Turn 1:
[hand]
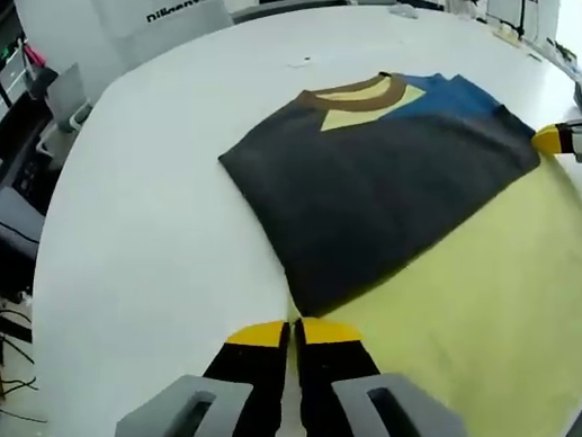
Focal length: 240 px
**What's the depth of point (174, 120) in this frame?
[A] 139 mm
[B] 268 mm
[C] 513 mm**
B

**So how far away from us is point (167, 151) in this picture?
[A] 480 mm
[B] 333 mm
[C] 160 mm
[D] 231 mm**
D

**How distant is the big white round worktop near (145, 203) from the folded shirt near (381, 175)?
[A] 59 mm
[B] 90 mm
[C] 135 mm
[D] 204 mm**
D

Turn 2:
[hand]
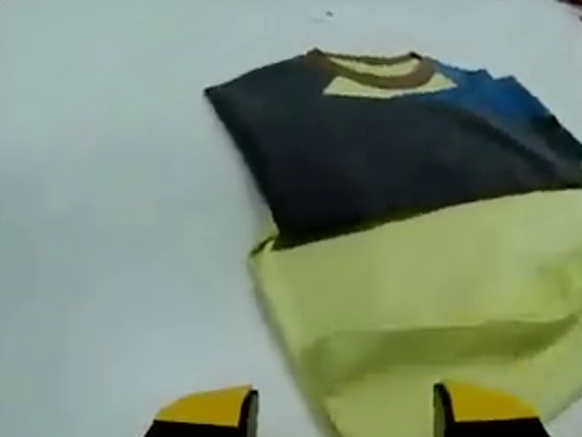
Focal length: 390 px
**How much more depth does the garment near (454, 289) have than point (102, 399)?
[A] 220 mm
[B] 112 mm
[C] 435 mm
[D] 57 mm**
D

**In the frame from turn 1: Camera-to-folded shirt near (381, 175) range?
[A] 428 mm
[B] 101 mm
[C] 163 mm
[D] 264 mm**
C

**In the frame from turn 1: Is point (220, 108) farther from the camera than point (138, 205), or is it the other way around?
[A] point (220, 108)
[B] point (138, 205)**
A

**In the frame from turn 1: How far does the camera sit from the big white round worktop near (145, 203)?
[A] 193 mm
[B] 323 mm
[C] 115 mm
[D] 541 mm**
A

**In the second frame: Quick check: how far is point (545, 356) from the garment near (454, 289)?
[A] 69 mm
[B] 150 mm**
A

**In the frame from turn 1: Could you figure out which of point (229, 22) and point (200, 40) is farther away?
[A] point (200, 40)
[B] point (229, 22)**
B

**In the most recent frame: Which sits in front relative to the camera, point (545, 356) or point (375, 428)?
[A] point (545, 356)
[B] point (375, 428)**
B

